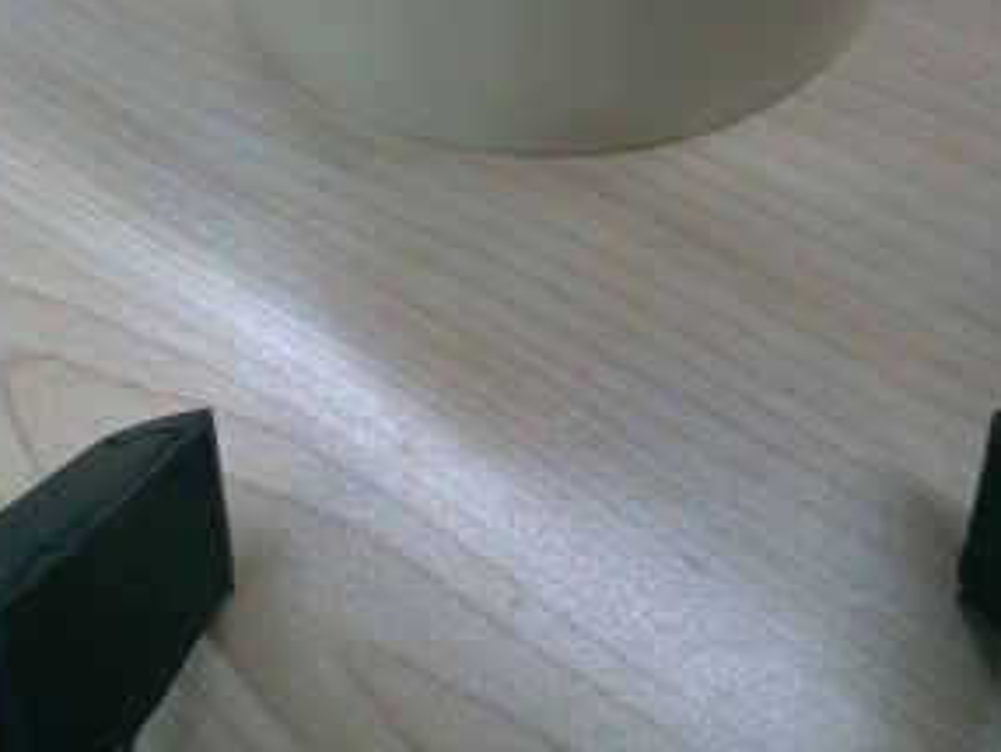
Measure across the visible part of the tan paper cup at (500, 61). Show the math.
Real span: about 9.8 cm
Opposite edges: (278, 61), (827, 61)
Span in pixels = 827 - 278 = 549 px
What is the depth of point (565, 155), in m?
0.128
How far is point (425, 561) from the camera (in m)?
0.098
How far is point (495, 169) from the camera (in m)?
0.128
